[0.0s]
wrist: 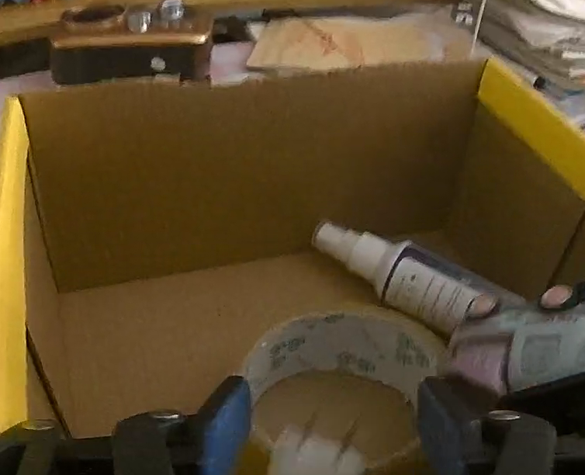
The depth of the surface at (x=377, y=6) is 63.3 cm.
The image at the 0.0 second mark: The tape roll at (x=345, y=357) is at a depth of 26.0 cm.
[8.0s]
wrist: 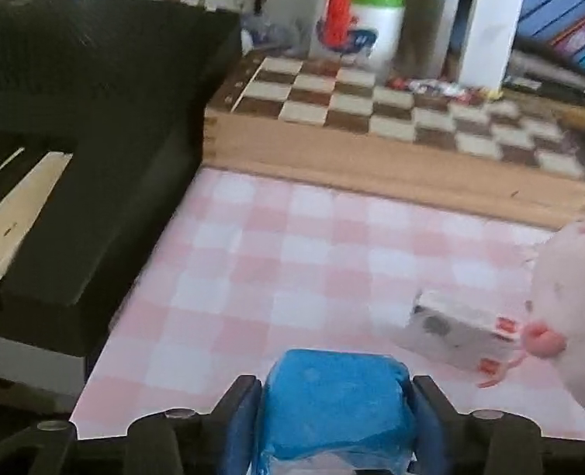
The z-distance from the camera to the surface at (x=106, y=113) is 38.6 cm.
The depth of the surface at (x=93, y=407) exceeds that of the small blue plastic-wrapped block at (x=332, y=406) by 11.1 cm.
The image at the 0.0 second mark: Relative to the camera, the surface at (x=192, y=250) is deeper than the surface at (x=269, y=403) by 5.1 cm.
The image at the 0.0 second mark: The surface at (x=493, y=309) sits 20.0 cm from the camera.
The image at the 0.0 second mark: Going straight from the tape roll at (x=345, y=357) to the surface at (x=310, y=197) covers 8.8 cm.
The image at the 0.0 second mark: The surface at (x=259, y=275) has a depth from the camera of 31.5 cm.
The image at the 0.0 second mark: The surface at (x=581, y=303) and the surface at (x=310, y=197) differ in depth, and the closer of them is the surface at (x=581, y=303).
